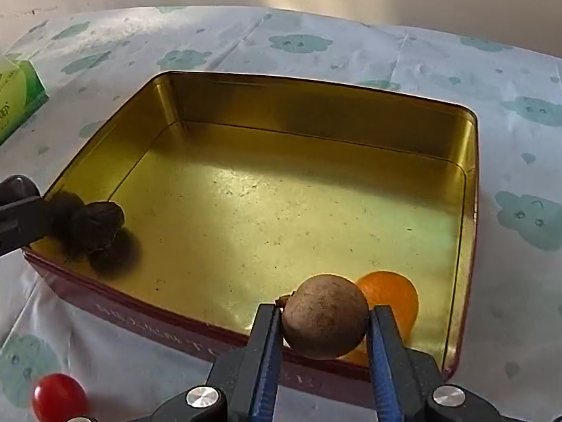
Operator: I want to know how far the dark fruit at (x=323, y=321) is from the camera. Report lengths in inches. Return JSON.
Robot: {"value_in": 4}
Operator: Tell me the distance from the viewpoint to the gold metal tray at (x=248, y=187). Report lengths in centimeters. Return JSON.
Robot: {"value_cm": 27}
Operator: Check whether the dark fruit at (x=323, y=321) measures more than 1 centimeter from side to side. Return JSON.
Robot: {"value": true}
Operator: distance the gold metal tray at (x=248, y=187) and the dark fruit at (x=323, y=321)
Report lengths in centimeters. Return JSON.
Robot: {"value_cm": 18}
